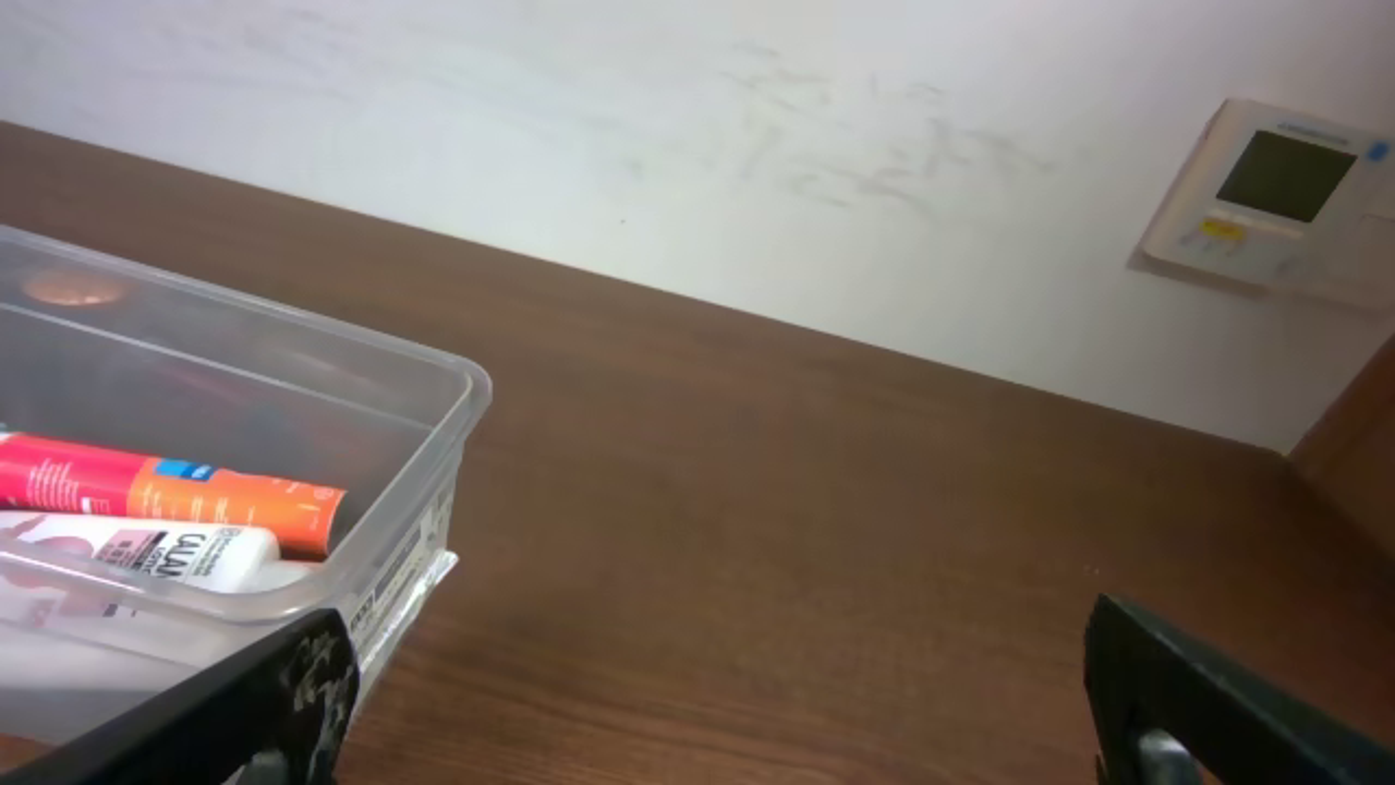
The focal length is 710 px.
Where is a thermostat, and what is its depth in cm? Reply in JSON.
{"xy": [1276, 184], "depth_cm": 54.9}
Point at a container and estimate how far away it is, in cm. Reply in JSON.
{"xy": [162, 367], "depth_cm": 28.3}
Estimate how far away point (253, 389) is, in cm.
28.3
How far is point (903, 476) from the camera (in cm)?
46.3
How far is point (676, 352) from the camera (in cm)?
53.5
